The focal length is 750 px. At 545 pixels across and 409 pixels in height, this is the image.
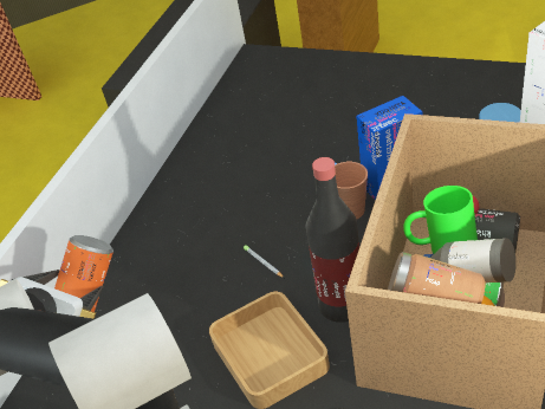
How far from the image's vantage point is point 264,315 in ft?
4.038

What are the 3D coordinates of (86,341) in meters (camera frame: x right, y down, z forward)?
(-0.163, 0.120, 0.657)

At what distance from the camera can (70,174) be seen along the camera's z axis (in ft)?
4.191

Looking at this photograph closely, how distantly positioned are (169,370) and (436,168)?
0.723 metres

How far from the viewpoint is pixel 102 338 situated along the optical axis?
65.6 centimetres

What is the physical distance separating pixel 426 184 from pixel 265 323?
363 mm

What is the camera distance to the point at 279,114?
1638mm

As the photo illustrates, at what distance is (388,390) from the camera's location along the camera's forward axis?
108.9 centimetres

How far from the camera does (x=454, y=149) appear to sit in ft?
3.979

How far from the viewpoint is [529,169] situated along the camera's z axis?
1.192 meters

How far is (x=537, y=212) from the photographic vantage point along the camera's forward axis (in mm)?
1246

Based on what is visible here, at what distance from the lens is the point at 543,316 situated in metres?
0.885

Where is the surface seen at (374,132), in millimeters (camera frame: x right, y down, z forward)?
(172, -121, 1275)

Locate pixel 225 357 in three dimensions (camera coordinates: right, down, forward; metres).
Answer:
(-0.072, 0.234, 1.137)
